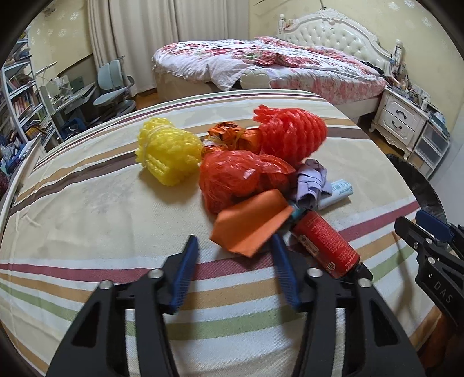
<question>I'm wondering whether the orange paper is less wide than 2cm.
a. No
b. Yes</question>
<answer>a</answer>
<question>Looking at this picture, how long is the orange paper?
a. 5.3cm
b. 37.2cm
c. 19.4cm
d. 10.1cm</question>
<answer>a</answer>
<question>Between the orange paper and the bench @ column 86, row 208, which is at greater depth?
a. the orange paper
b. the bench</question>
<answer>b</answer>
